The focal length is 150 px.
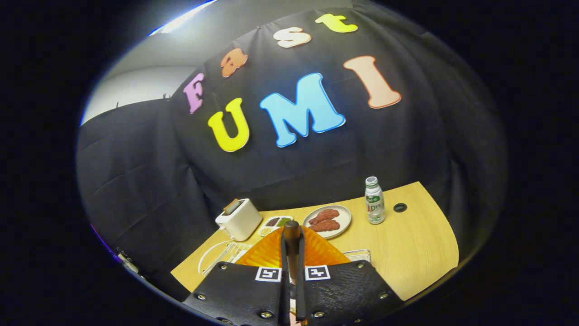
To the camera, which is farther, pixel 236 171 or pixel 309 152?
pixel 236 171

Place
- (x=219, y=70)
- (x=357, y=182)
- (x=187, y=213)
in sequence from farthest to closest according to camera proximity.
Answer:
(x=187, y=213) → (x=219, y=70) → (x=357, y=182)

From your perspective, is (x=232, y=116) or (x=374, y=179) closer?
(x=374, y=179)

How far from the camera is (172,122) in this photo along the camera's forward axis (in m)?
0.97

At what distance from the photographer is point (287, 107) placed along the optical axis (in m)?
0.68

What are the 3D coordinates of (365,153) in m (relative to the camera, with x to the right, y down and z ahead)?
(0.324, -0.080, 0.611)

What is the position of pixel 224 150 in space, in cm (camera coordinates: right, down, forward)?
(-44.9, -13.6, 88.3)

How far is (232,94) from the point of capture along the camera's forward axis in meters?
0.76

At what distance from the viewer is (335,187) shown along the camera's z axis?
2.332 feet

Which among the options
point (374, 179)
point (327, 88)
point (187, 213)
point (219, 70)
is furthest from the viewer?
point (187, 213)

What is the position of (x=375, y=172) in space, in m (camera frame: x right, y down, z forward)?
(0.381, 0.021, 0.618)

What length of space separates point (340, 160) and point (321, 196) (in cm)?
24.5

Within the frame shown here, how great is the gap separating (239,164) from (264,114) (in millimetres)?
376

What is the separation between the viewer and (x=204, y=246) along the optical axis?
0.64 metres

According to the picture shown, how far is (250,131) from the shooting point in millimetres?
785

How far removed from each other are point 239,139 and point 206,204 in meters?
0.75

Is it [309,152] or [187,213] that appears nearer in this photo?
[309,152]

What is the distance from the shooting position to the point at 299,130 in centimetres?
69.4

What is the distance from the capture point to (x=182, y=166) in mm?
996

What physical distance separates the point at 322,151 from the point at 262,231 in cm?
52.4

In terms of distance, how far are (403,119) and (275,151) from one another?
0.67 metres

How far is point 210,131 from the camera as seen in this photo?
0.88 meters

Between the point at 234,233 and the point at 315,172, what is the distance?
52.4 centimetres
